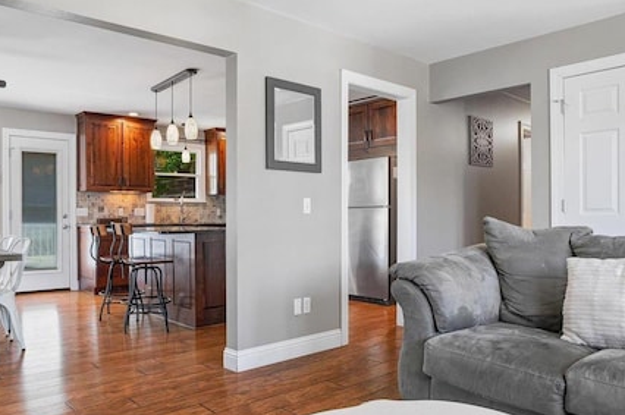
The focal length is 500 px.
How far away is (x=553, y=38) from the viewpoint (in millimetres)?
4119

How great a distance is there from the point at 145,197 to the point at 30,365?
4.37m

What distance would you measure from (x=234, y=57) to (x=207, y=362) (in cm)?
203

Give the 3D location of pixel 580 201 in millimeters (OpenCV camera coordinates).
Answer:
(1942, -35, 3982)

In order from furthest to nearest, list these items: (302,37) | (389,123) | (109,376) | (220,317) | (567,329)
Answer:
(389,123), (220,317), (302,37), (109,376), (567,329)

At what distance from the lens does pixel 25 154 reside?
6.14 metres

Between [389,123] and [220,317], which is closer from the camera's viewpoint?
[220,317]

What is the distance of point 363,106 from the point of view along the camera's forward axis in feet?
19.4

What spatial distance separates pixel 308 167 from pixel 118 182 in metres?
3.89

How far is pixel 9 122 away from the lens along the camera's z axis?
596 cm

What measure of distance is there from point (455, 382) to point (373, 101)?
13.6 ft

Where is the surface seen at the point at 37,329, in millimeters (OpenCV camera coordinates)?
(-2433, 1077, 4160)

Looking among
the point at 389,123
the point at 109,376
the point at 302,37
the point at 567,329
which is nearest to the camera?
the point at 567,329

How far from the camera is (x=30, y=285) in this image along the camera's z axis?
615 centimetres

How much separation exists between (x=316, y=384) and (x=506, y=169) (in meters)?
3.85

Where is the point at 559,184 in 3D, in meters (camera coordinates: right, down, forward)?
(1.84, -0.17, 4.07)

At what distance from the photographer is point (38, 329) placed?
416 cm

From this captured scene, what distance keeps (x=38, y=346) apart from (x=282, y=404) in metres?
2.16

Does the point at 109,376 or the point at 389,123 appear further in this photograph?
the point at 389,123

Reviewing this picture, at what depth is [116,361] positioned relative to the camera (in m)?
3.27

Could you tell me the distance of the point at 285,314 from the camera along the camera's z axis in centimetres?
351

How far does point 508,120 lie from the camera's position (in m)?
5.88
